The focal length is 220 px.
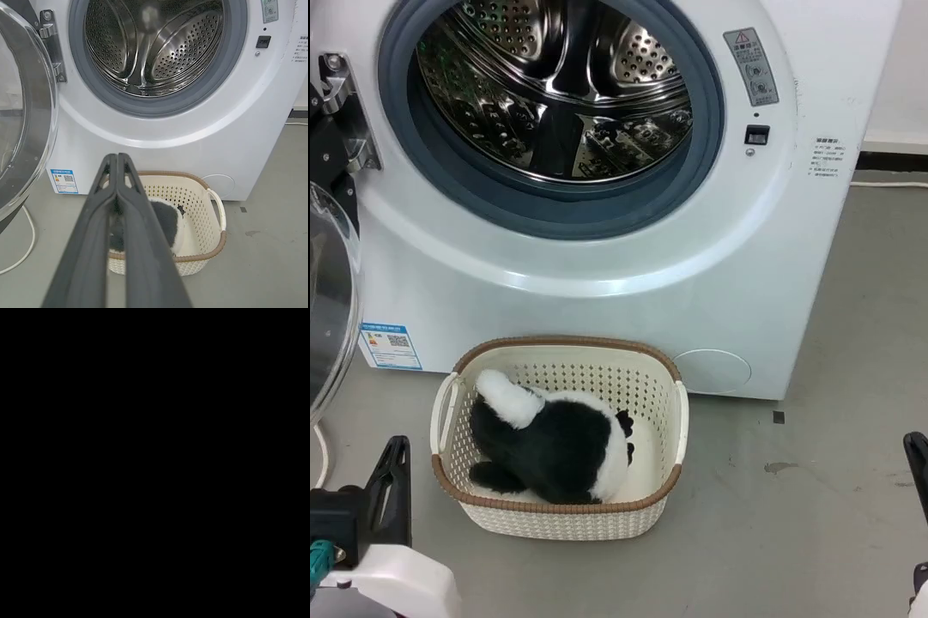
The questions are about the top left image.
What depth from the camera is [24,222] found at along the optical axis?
621 mm

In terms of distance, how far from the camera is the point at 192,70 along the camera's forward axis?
1.576ft

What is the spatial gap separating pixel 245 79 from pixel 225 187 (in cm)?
31.2

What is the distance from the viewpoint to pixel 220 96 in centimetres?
49.3

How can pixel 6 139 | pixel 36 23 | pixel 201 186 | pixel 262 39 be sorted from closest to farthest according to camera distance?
pixel 6 139 < pixel 36 23 < pixel 262 39 < pixel 201 186

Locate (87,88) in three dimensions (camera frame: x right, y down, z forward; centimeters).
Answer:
(-15.0, -14.8, 46.8)

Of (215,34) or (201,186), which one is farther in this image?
(201,186)

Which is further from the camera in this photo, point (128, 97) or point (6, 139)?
point (128, 97)

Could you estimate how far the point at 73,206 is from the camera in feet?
2.211

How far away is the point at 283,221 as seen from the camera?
693mm

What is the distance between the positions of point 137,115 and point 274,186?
1.858 ft

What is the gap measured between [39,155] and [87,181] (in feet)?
1.112

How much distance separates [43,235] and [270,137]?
653mm

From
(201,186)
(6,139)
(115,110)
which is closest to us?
(6,139)

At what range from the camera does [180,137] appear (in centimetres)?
55.4

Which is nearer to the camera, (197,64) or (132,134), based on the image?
(197,64)

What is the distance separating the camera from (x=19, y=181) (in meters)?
0.288

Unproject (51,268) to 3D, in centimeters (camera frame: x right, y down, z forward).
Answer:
(-26.3, 29.7, 52.8)

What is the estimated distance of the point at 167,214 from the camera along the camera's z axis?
537 mm

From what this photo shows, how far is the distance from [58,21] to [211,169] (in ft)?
1.628

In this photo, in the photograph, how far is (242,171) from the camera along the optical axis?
0.615m

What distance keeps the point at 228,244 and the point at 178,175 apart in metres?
0.231

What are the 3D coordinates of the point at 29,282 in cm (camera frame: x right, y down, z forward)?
(-30.8, 32.1, 49.9)
